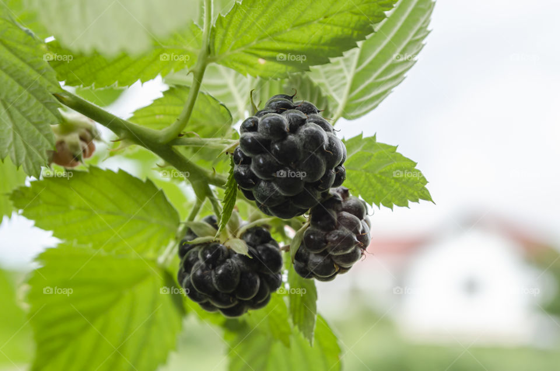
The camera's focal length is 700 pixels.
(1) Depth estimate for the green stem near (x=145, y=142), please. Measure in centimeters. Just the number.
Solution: 13.0
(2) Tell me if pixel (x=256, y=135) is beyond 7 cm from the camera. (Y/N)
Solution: Y.
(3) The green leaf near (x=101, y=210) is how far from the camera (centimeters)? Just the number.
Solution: 14.6
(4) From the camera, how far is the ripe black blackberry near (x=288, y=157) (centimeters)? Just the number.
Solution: 11.8
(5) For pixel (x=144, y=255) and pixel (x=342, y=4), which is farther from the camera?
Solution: pixel (x=144, y=255)
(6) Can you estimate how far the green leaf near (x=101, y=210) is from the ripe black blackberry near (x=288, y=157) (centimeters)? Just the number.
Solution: 4.9
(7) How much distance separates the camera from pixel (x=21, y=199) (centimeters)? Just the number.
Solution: 14.3
